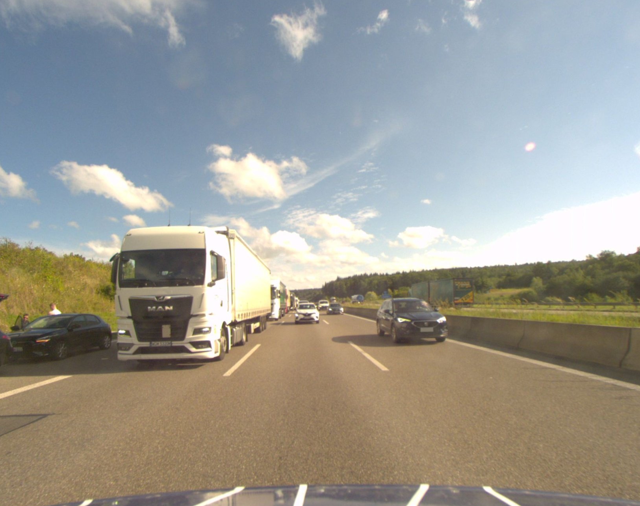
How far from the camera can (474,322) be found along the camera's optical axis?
14228 millimetres

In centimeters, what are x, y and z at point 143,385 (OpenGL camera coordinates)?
(-385, -285, -726)

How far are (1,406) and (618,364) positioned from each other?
12.0 metres

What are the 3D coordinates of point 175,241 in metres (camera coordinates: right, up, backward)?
(-3.66, 0.26, -9.03)

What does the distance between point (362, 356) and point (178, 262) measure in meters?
6.15

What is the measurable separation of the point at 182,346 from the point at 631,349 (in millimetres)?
9670

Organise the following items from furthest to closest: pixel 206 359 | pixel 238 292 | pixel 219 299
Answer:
pixel 238 292, pixel 219 299, pixel 206 359

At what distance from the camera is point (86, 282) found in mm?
30765

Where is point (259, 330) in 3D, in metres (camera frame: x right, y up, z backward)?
(-3.28, -4.14, -18.58)

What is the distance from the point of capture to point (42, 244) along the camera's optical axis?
32868mm

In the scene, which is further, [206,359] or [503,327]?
[503,327]

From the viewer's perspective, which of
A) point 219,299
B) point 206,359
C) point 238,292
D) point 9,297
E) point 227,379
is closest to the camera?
point 227,379

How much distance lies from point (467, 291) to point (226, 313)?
3745 centimetres

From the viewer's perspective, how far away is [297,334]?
1847cm

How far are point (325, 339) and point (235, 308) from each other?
5.29m

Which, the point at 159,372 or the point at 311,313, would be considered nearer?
the point at 159,372

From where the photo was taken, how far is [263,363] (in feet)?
31.8

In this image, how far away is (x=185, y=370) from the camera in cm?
895

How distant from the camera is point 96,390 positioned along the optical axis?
22.7 feet

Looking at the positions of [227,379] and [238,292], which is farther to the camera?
[238,292]

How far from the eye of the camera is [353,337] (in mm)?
15997

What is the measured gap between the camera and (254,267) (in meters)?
16.0

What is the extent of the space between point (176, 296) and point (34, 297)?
760 inches
